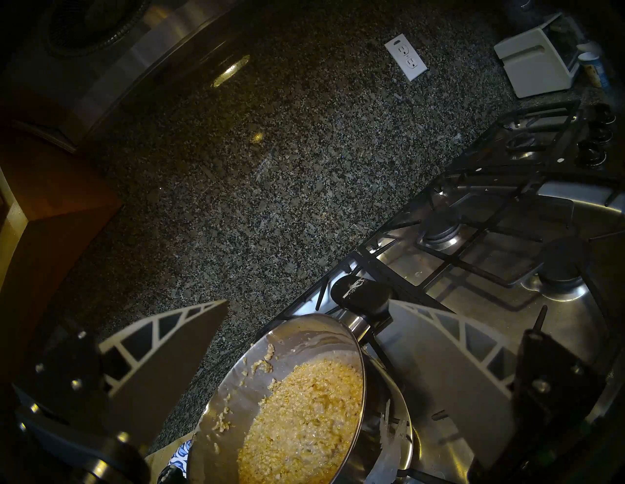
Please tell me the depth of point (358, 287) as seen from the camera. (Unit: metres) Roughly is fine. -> 0.22
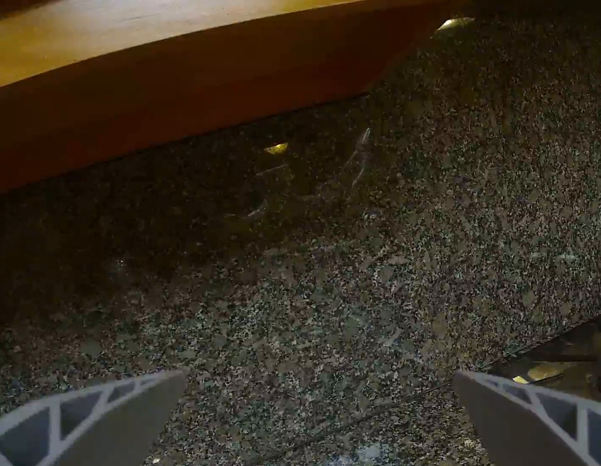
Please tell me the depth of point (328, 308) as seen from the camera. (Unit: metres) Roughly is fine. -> 0.57
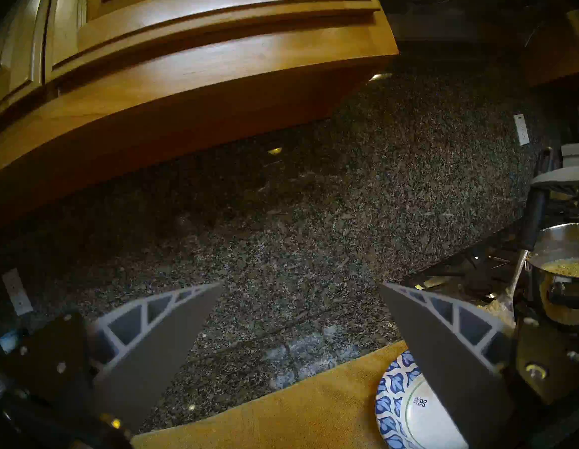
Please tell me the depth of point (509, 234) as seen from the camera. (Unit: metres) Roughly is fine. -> 0.59
